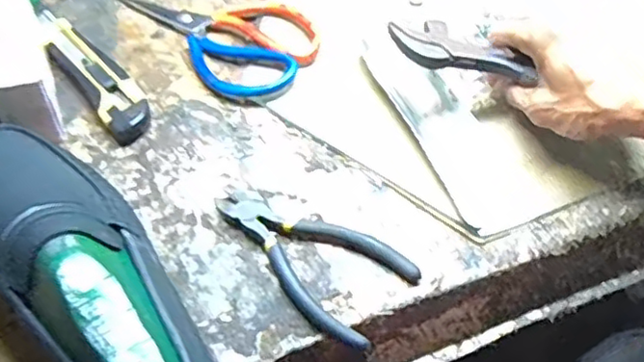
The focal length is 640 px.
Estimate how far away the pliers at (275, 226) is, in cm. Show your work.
Edges: (217, 202), (420, 279)
True size across the view ≈ 15.2 cm
Apparent size = √((420 - 217)² + (279 - 202)²) = 217 px
Depth = focal length × true size / apparent size = 640 × 15.2 / 217 = 44.8 cm
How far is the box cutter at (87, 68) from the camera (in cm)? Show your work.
Edges: (42, 8), (142, 135)
True size across the view ≈ 13.1 cm
Apparent size = √((142 - 42)² + (135 - 8)²) = 162 px
Depth = focal length × true size / apparent size = 640 × 13.1 / 162 = 51.8 cm
